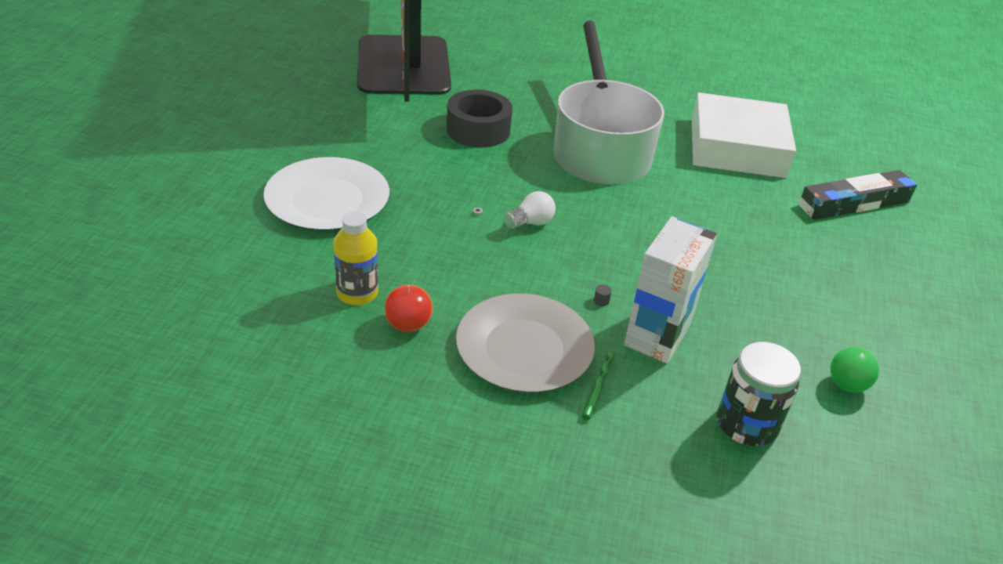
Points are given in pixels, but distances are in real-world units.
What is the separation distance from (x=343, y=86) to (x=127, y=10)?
0.523 metres

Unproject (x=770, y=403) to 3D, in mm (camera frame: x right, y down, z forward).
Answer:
(297, 134, 992)

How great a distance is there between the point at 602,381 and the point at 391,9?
43.06 inches

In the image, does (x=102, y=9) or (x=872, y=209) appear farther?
(x=102, y=9)

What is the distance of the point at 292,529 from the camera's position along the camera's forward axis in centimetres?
92.0

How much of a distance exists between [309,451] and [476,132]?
2.192 feet

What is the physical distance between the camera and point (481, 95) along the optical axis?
1534mm

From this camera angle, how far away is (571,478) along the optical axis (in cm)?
99.5

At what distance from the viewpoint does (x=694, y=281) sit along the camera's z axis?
1082 millimetres

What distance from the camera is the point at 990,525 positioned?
98.7 centimetres

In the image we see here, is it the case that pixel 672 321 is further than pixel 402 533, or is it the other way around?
pixel 672 321

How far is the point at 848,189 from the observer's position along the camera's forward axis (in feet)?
4.625

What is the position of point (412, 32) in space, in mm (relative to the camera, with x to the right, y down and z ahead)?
(-160, -450, 1621)

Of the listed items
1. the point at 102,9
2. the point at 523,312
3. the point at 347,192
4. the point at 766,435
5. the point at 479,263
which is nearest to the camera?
the point at 766,435

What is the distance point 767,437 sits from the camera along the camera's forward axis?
40.68 inches

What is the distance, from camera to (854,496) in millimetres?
1004

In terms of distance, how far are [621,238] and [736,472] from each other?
1.416 feet
